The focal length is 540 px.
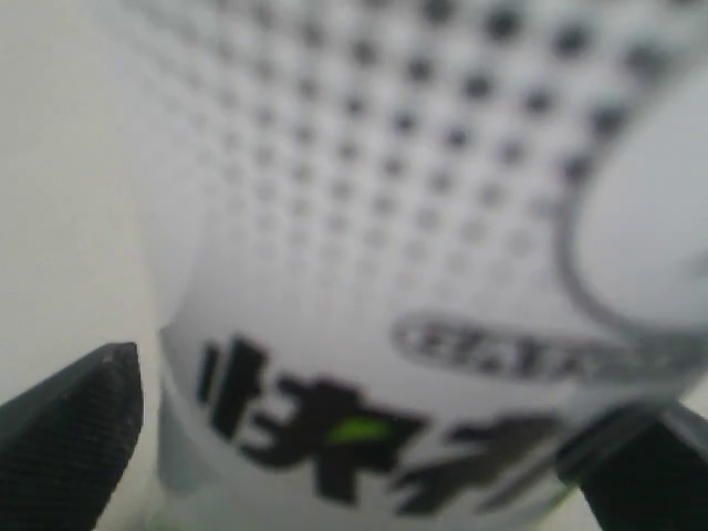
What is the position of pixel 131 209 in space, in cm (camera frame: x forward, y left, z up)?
(19.9, 8.0, 1.1)

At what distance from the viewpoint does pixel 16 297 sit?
165 millimetres

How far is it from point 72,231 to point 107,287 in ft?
0.100

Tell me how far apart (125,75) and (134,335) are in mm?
162

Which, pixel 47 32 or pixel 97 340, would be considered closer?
pixel 97 340

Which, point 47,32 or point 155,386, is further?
point 47,32

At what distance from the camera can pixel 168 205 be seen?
0.647 feet

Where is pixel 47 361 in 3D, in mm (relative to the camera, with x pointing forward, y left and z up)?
(150, 83, -33)

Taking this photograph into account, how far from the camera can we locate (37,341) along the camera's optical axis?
154 millimetres

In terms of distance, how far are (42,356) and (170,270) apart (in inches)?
1.68

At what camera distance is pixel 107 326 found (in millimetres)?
161

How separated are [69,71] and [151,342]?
6.86 inches

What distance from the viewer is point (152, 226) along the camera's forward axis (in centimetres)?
19.2

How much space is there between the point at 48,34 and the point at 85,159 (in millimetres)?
121

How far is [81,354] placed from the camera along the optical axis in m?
0.153

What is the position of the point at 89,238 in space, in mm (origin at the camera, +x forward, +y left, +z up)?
(186, 89, 1)

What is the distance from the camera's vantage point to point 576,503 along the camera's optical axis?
0.458ft

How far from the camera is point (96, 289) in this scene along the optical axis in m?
0.171

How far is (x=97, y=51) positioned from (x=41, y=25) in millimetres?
43

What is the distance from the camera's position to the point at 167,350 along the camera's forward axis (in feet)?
0.506
